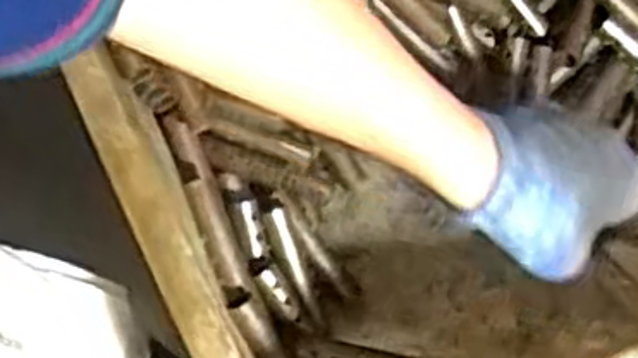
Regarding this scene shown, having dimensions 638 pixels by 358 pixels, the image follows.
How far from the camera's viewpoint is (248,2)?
1.368 feet

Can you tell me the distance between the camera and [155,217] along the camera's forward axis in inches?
19.11

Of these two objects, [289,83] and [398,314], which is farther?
[398,314]

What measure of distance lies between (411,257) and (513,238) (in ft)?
0.453

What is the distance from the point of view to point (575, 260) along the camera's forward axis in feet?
1.689

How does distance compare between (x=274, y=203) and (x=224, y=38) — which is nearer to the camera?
(x=224, y=38)

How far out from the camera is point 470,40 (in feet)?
2.076

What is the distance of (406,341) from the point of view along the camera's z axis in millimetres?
631

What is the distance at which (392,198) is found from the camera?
2.123 ft

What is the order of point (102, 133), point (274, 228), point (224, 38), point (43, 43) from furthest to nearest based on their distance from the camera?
point (274, 228) → point (102, 133) → point (224, 38) → point (43, 43)

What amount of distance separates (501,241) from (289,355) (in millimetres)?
145

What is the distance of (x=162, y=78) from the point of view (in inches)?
21.75

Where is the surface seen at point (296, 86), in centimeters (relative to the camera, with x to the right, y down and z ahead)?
(-0.9, -3.8, 44.5)

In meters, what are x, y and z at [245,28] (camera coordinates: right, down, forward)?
(-0.029, -0.059, 0.424)

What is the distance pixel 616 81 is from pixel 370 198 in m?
0.162

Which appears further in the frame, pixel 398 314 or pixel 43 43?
pixel 398 314

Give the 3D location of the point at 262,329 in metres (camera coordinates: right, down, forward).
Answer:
(-0.030, 0.078, 0.568)

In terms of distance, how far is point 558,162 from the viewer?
20.54 inches

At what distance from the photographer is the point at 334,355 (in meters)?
0.596

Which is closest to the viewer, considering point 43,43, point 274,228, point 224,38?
point 43,43

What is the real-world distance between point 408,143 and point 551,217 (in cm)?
8.2

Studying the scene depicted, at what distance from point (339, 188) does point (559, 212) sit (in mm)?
172
